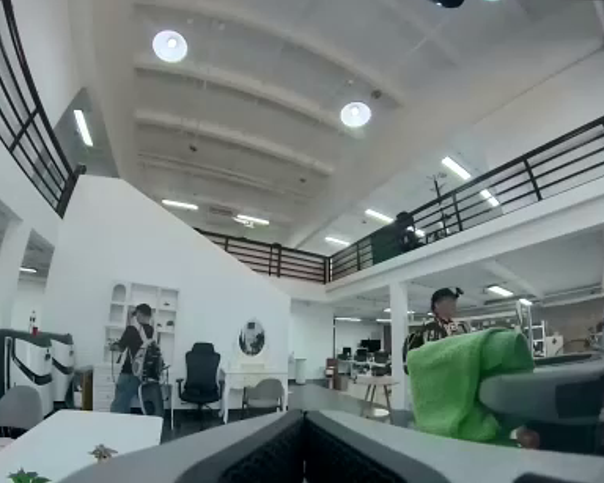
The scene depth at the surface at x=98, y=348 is 2.30 m.
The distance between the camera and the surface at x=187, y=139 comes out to 5.30 m.
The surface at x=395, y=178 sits 4.93 m from the camera.
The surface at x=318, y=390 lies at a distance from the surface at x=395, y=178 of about 5.02 m.
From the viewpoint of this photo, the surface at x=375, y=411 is 3.11 m away.
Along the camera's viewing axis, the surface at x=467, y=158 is 3.97 m out.
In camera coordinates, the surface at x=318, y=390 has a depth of 4.69 m.
